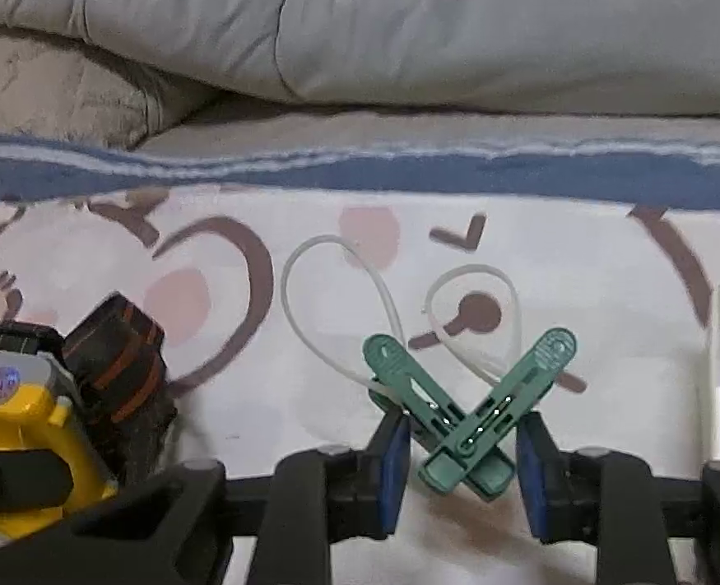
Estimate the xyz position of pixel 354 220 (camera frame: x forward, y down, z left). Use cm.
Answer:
(28.9, -3.4, 0.3)

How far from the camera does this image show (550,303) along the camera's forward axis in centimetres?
23.9

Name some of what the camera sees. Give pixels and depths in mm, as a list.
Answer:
- pillow (11,90): 471 mm
- bedsheet (44,239): 377 mm
- crossed clothespins (468,443): 122 mm

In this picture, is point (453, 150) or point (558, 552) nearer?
point (558, 552)

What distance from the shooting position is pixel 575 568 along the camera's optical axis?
16.9 cm

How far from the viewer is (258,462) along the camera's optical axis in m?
0.23

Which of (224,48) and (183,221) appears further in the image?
(224,48)

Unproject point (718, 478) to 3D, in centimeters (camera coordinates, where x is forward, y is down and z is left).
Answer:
(7.8, 2.9, -5.3)

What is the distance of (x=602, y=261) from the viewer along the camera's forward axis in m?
0.24

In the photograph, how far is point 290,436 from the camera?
230 mm

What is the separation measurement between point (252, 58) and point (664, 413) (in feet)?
1.32

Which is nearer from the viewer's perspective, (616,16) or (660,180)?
(660,180)

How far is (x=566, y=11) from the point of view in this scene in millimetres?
377

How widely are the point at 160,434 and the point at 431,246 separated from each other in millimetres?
139

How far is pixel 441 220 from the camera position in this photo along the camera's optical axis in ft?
0.90

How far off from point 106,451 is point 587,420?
17.0cm

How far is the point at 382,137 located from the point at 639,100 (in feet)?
0.61

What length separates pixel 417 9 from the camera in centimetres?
41.4
